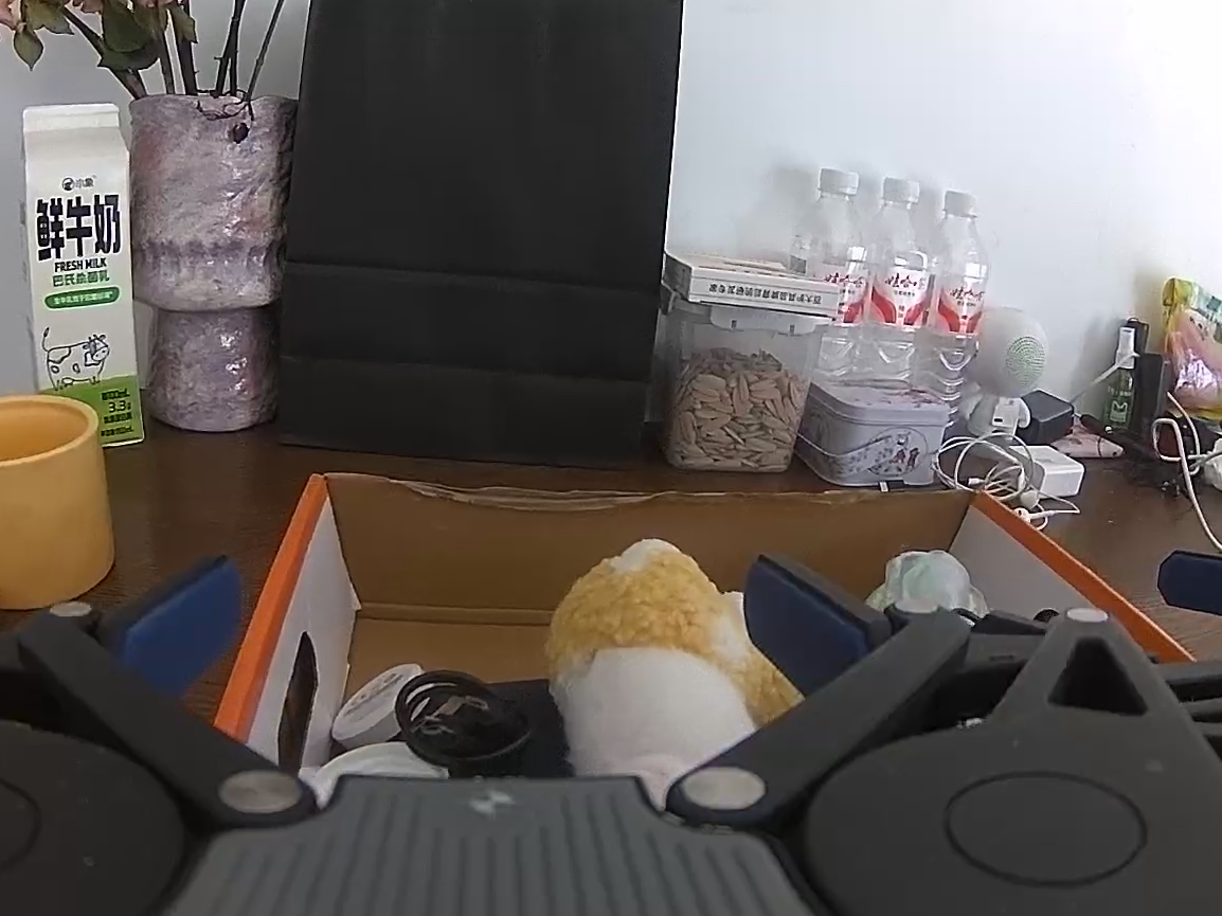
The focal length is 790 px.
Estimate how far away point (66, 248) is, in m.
0.455
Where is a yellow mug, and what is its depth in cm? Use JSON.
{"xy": [13, 507], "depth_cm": 29.7}
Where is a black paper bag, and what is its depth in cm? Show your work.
Location: (484, 211)
Opposite edges: (296, 146), (668, 180)
Span in pixels = sqrt((668 - 296)**2 + (180 - 146)**2) = 374 px
True span ~ 24.8 cm
Distance = focal length * true span / span in pixels = 790 * 24.8 / 374 = 52.4 cm
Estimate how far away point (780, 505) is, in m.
0.344
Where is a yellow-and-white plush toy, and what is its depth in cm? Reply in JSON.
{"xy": [659, 656], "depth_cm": 20.7}
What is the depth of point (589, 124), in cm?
49.9
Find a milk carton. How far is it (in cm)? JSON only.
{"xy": [82, 274], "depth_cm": 46.6}
